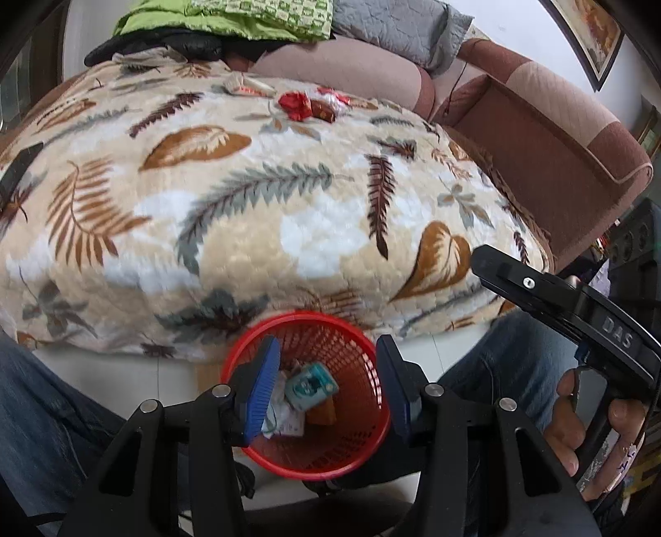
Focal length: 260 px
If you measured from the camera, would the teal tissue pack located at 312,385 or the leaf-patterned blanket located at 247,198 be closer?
The leaf-patterned blanket.

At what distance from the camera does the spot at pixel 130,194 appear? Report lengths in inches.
About 8.0 in.

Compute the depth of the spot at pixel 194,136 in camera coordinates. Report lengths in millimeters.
About 287 mm.

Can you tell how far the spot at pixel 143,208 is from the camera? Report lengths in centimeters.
About 20.4 cm.

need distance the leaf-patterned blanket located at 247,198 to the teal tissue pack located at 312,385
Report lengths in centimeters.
About 27.7 cm.

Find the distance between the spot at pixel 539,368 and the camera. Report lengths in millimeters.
About 165 mm.

